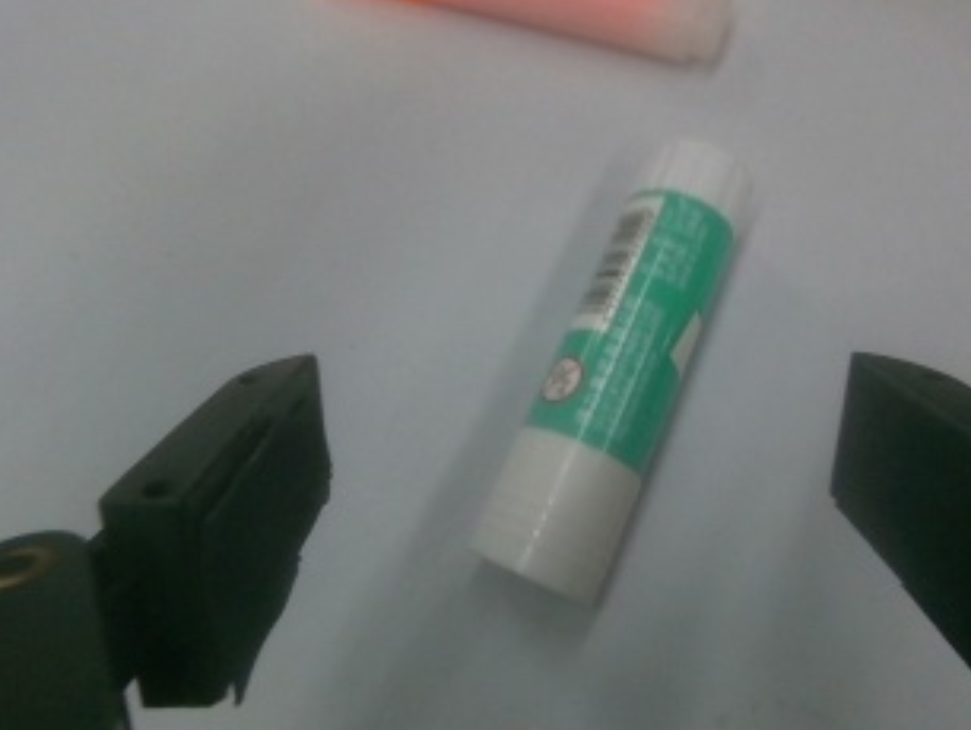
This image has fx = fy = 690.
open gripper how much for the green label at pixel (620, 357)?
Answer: Around 2.3 cm
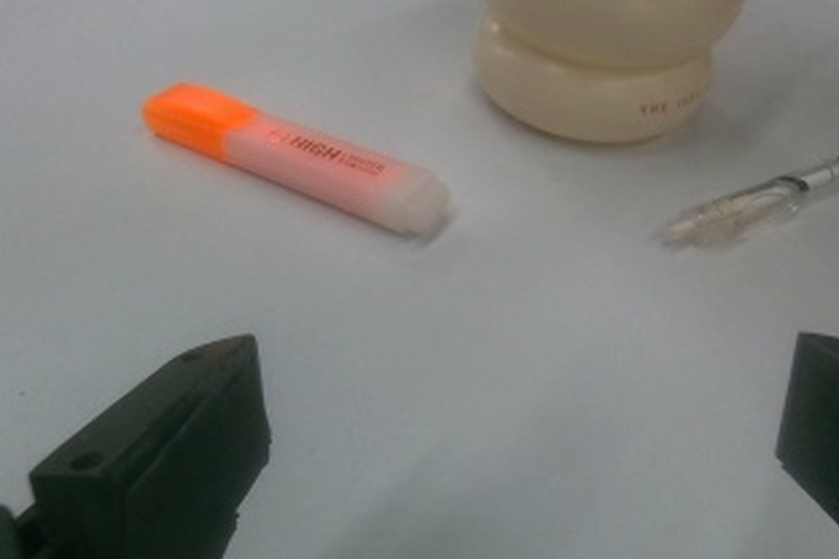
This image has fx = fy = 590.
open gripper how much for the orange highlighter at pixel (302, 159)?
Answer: Around 2.3 cm
